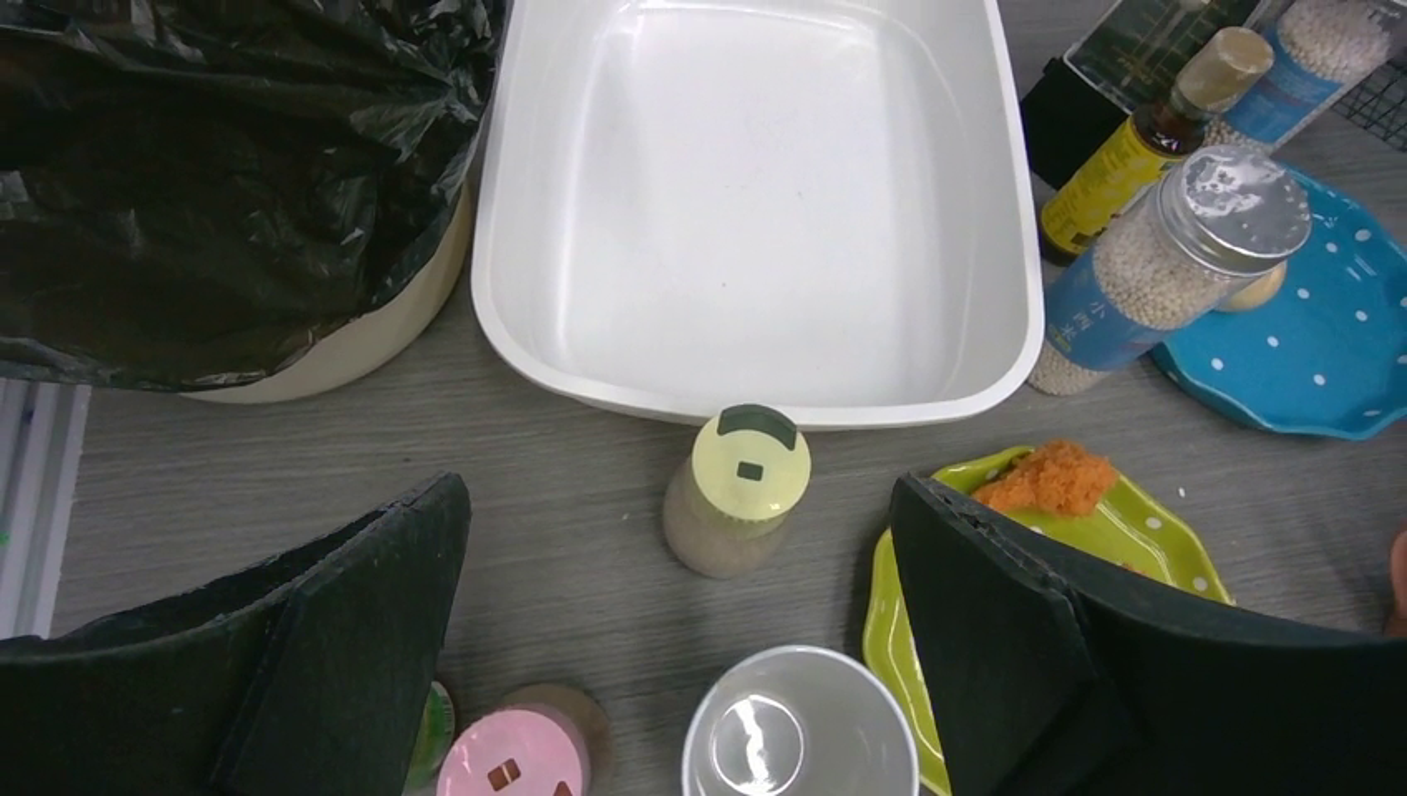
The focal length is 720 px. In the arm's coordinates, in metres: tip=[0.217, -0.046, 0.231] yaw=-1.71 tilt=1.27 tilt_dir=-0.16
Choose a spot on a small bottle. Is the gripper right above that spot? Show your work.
Small bottle: pixel (735, 518)
Going straight down, the gripper lands at: (657, 608)
Error right in the image ≈ 0.026 m
Error up in the image ≈ 0.022 m
Image right, in the arm's axes = (cos(yaw), sin(yaw)) = (cos(-1.71), sin(-1.71)) = (-0.139, -0.990)
Image up, in the arm's axes = (-sin(yaw), cos(yaw)) = (0.990, -0.139)
Move = error right · image right + error up · image up = 0.026 · (-0.139, -0.990) + 0.022 · (0.990, -0.139) = (0.018, -0.029) m
Goal = tip + move = (0.217, -0.046) + (0.018, -0.029) = (0.235, -0.075) m
Distance to move = √(0.018² + (-0.029)²) = 0.034 m
Lined up (within 0.02 m)? 0.034 ≥ 0.02, so no
